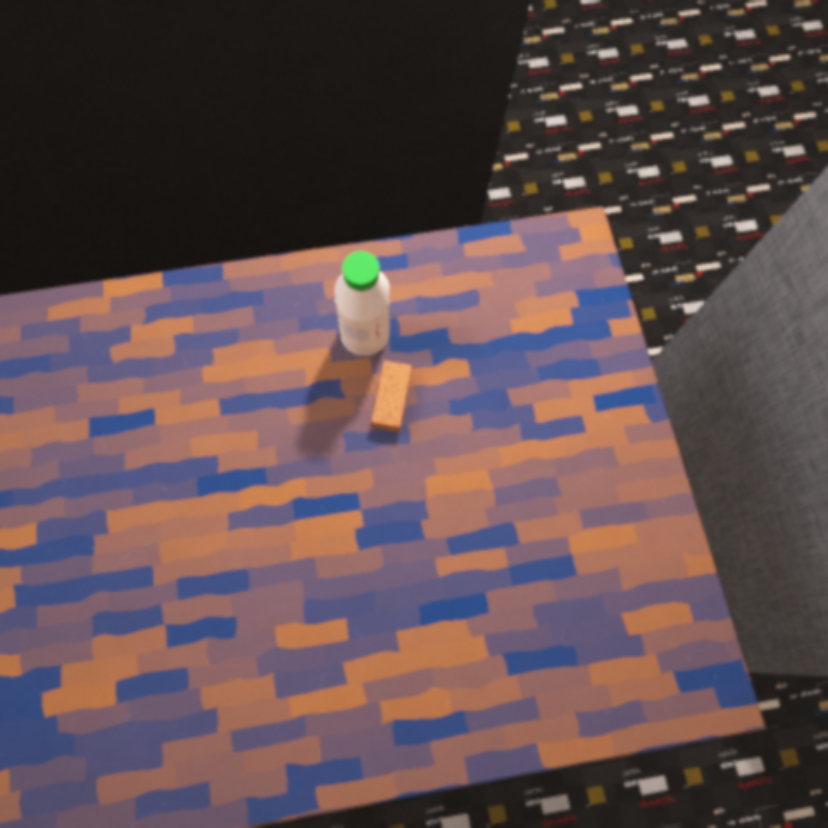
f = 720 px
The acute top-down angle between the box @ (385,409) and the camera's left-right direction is 80 degrees.
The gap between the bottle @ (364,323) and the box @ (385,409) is 0.6 in.
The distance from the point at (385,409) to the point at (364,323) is 3.3 in.
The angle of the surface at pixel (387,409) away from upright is 90 degrees.
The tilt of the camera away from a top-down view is 19 degrees.
